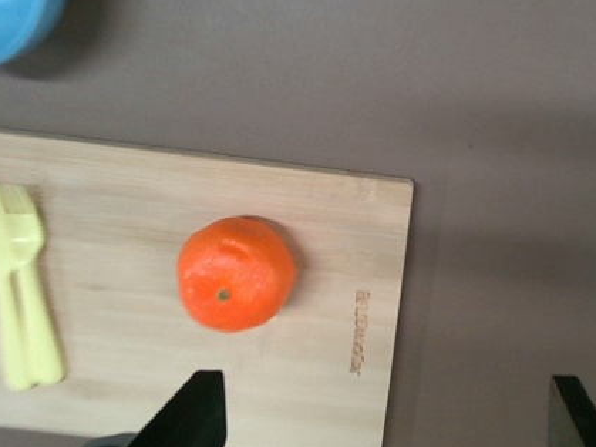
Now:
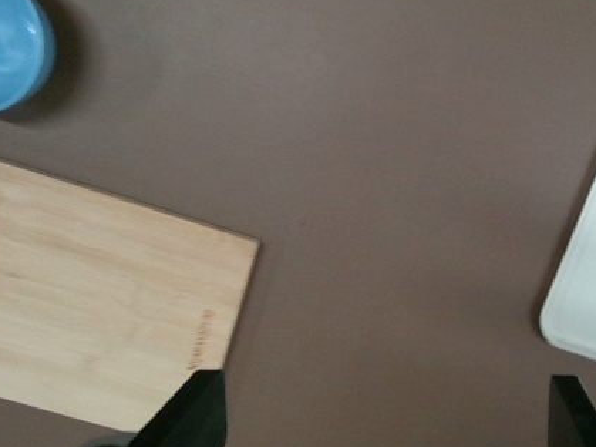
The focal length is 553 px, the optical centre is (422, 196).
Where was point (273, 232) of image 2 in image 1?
[430, 167]
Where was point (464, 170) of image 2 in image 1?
out of view
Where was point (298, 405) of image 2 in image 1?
[500, 392]
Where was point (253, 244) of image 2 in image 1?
[406, 187]
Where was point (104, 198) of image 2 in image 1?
[187, 161]
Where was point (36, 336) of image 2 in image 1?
[145, 360]
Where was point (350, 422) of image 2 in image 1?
hidden
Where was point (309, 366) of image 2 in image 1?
[508, 341]
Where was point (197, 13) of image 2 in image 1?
out of view
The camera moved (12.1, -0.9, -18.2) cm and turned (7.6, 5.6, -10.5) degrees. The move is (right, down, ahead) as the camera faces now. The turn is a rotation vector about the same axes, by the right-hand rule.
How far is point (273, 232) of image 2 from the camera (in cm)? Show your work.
In image 1: (430, 167)
Lens distortion: small
Corrected for the turn = (430, 167) rotated by (-7.6, -5.6, 10.5) degrees = (374, 237)
Shift in x = 374 - 273 = 101 px
Pixels from centre = 374 - 422 = -48 px
Depth = (focal length × move right - pixels from centre × move ahead) / shift = (553 × 12.1 - (-48) × (-18.2)) / 101 = (6691.3 - 873.6) / 101 = 5817.7 / 101 = 57.6 cm
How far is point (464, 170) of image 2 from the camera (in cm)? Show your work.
In image 1: out of view, so can't triangulate
Depth by eye ≈ 57.5 cm
